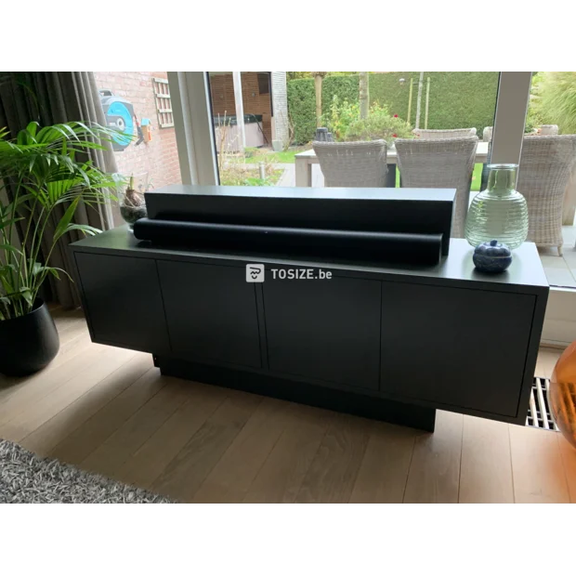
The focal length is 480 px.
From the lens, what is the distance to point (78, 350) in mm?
2465

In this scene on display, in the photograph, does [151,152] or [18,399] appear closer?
[18,399]

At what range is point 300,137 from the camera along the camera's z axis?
2.48 m

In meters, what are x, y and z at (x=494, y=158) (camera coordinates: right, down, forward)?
(0.92, -0.57, 2.12)

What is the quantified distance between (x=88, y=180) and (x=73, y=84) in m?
0.70

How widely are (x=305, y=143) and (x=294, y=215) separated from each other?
2.75 ft

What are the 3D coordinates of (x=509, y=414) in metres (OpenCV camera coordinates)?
(0.70, 0.40, 1.52)

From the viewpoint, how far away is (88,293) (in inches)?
81.4

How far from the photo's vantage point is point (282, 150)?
256 cm

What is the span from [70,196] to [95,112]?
0.53 m

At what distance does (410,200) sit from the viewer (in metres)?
1.64

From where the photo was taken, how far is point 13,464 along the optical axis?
1680mm

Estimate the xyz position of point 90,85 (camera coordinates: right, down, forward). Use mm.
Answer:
(-978, -1006, 2375)

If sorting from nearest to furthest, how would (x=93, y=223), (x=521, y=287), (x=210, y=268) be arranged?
(x=521, y=287) → (x=210, y=268) → (x=93, y=223)

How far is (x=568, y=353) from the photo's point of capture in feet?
5.26

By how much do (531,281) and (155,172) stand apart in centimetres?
224

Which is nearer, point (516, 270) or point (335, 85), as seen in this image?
point (516, 270)

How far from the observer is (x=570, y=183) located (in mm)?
2203

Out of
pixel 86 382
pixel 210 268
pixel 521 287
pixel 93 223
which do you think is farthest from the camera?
pixel 93 223

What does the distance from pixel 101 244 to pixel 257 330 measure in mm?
759

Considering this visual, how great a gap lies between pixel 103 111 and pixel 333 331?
1857mm

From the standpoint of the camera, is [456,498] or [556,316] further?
[556,316]

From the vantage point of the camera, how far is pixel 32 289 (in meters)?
2.19
